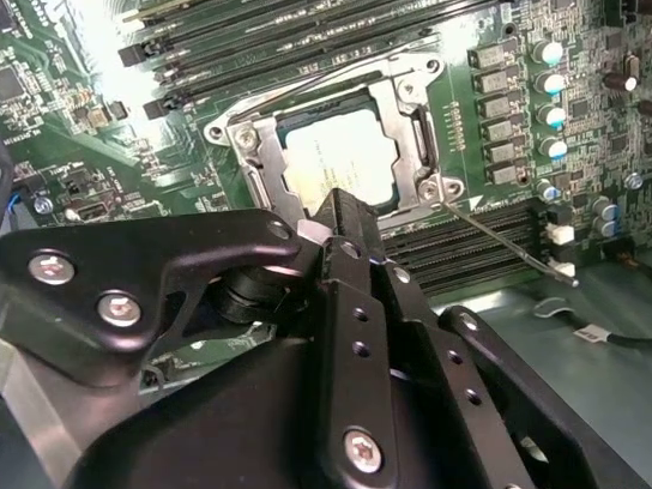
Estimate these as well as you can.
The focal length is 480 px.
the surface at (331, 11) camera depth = 7.2 inches
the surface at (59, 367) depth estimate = 2.6 inches
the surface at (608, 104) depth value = 8.2 inches
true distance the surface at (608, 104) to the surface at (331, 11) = 5.0 inches
